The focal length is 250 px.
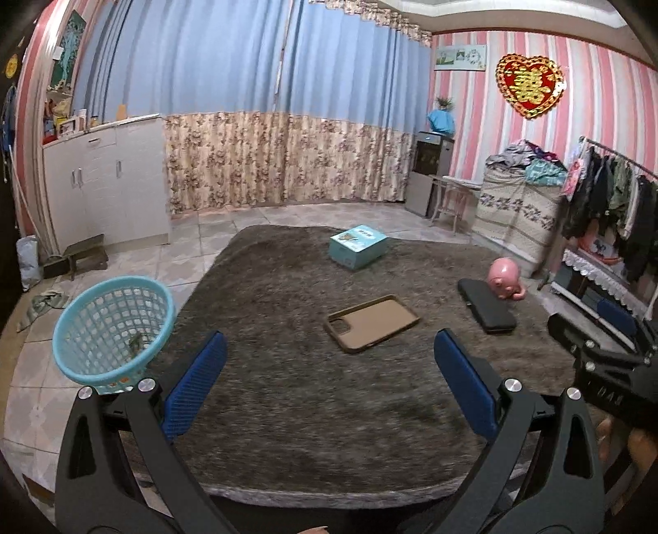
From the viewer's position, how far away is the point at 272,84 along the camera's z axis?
191.6 centimetres

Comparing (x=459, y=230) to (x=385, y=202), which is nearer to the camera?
(x=459, y=230)

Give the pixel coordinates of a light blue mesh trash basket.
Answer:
(110, 328)

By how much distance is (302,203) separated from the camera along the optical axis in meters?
2.73

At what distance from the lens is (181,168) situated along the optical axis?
1913mm

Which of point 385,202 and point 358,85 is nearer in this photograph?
point 358,85

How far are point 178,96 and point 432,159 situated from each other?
9.083 feet

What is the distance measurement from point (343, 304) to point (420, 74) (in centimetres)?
340.9

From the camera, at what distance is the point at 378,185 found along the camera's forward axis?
3011 millimetres

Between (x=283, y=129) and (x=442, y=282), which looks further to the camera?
(x=283, y=129)

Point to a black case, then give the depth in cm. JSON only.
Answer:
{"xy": [487, 310], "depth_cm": 40.5}

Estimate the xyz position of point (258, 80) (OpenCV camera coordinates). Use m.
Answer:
(-0.634, -1.663, 1.833)

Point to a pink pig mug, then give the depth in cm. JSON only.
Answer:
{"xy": [505, 277], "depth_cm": 44.9}

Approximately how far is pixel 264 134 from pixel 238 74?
66.8cm

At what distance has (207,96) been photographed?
1.70m

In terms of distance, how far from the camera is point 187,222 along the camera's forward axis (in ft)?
6.50

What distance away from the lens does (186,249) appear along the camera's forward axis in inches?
61.42

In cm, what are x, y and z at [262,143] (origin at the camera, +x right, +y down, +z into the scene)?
(-62.5, -112.2, 217.5)

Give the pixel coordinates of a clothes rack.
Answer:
(609, 196)

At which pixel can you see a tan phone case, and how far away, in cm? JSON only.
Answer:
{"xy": [370, 323], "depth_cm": 37.8}

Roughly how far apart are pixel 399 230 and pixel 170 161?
2.22 meters

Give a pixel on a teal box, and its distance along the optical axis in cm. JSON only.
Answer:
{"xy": [357, 246], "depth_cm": 50.7}

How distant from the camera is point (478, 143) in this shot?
91.35 inches
